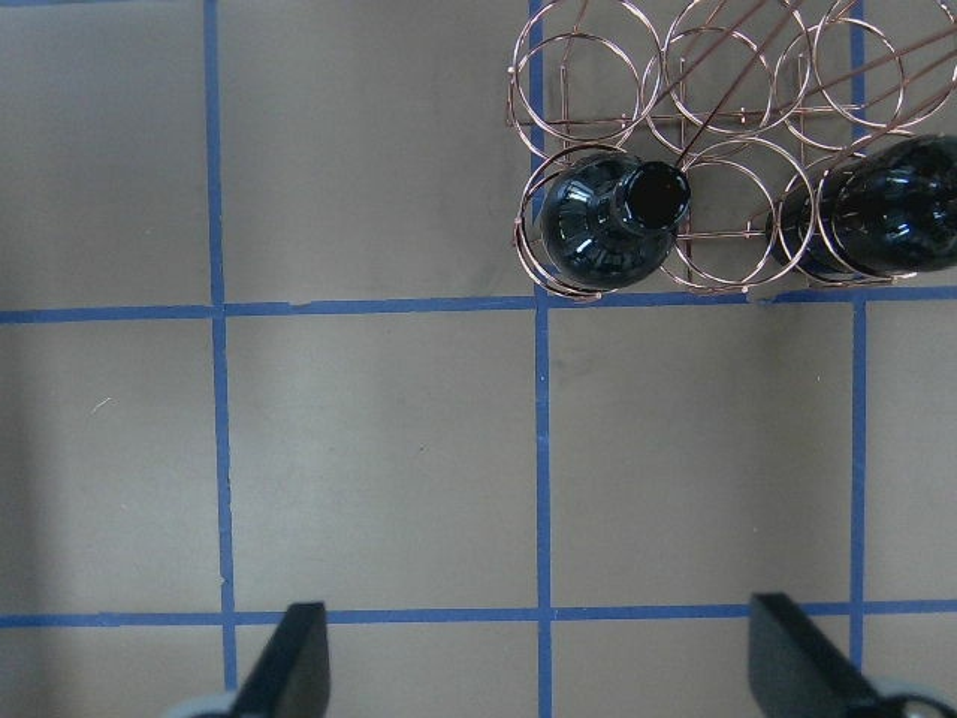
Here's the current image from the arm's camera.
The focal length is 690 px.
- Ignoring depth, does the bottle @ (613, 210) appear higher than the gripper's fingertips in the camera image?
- Yes.
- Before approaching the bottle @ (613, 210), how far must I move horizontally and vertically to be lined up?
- Go 4.1 centimeters to the right and 10.7 centimeters up.
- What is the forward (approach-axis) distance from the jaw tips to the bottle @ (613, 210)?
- Around 13.0 centimeters forward.
